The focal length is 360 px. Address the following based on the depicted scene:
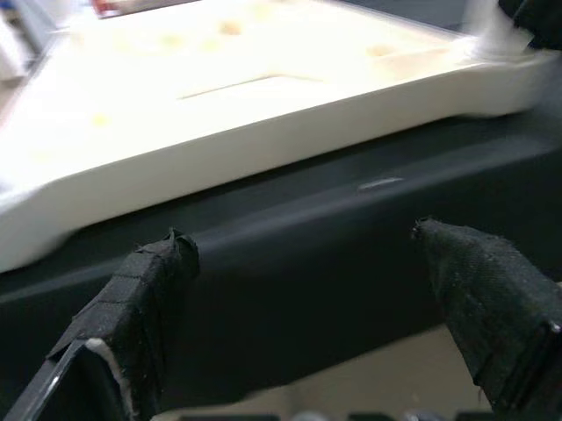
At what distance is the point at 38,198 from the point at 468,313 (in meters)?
0.20

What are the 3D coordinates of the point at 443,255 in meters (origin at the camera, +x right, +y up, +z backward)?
(0.042, -0.012, -0.091)

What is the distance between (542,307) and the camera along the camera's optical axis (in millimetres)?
61

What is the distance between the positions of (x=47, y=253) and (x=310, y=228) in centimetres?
14.9

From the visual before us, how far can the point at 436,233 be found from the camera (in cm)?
9.5

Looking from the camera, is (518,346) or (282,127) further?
(282,127)

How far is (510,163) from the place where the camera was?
0.670 feet

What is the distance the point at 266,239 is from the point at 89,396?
0.434 feet

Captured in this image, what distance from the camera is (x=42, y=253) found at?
0.646ft

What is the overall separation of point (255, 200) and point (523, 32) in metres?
0.20

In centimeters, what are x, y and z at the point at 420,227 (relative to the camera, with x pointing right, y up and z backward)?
(4.2, -0.5, -10.6)

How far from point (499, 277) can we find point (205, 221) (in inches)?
6.03

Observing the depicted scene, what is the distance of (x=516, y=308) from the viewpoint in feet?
0.21

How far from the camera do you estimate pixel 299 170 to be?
0.729ft

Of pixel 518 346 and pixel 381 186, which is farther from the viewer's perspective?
pixel 381 186

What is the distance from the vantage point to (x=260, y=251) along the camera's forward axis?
0.623 feet

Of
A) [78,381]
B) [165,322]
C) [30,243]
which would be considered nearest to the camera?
[78,381]

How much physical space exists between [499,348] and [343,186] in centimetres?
14.2

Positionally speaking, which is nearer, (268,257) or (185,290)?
(185,290)

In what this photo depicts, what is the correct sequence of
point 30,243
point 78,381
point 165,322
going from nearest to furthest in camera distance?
point 78,381
point 165,322
point 30,243

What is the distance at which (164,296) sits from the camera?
0.08 m

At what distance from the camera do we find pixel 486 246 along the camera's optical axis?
7.7 cm

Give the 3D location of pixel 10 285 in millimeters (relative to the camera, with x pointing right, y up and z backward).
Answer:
(-141, -39, -182)
